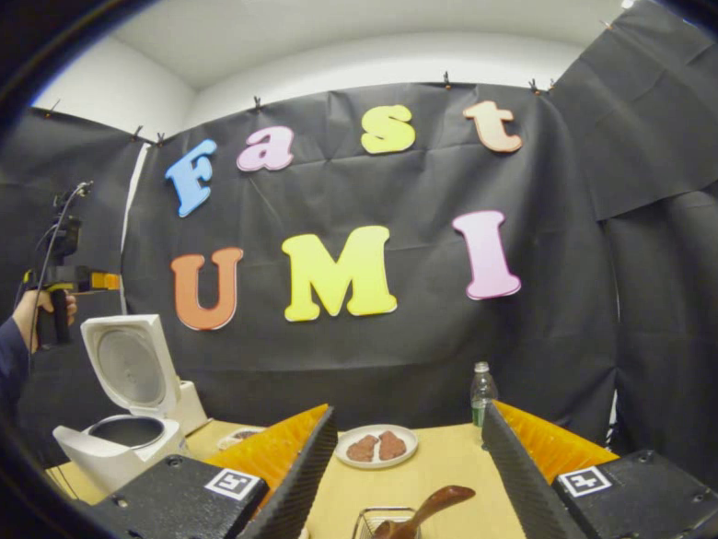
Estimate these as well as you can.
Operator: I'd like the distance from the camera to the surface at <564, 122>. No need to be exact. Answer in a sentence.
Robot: The distance from the camera to the surface at <564, 122> is 0.86 meters.
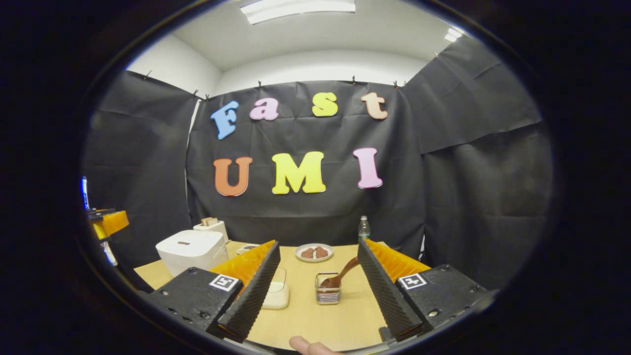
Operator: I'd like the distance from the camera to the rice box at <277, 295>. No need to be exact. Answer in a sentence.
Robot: The distance from the camera to the rice box at <277, 295> is 0.32 meters.
